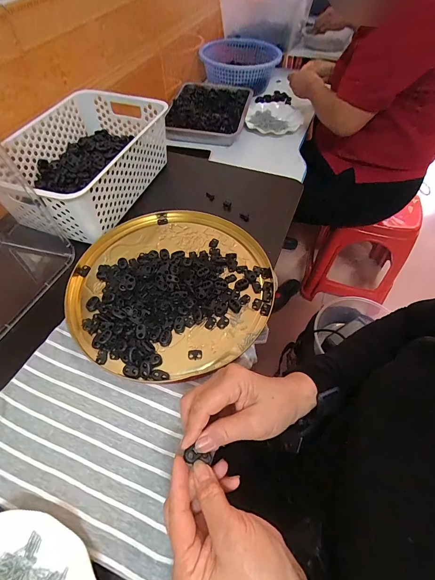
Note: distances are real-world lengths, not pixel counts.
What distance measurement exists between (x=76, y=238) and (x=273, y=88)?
985 mm

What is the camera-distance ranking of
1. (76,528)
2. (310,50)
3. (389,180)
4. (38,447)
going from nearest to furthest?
(76,528), (38,447), (389,180), (310,50)

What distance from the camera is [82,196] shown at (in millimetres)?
428

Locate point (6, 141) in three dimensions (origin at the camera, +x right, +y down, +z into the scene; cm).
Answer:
(-35.4, -24.8, 50.5)

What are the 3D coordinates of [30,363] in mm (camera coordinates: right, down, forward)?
(-239, 94, 386)

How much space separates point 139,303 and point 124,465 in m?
0.193

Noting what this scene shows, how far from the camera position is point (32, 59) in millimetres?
550

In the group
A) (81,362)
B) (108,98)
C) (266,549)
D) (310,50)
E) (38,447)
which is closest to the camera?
(266,549)

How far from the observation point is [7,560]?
0.881 ft

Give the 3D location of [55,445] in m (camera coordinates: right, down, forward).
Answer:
(-0.178, 0.171, 0.331)

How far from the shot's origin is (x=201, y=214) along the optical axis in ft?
1.724

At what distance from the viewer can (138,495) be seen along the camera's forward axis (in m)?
0.304

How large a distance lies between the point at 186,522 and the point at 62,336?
0.907ft

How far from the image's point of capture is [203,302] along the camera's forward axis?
423 mm

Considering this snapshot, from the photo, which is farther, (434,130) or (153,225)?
(434,130)

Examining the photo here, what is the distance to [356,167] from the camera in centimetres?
80.2

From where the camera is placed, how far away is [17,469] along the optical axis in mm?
318

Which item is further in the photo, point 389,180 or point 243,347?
point 389,180

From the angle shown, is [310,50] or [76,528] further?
[310,50]

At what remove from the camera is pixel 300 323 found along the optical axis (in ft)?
4.103

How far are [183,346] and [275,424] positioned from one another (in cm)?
16.3

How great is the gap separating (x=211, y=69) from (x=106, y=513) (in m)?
1.233
